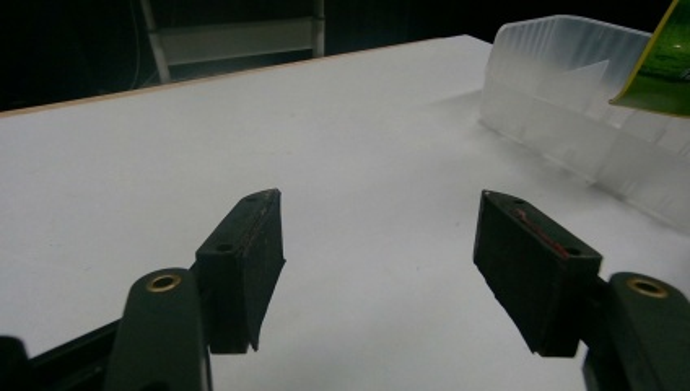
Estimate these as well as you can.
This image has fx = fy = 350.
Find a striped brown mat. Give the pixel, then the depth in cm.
Not in view.
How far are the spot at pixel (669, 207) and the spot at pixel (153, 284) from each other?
33.7 centimetres.
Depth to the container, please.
28.9 centimetres.
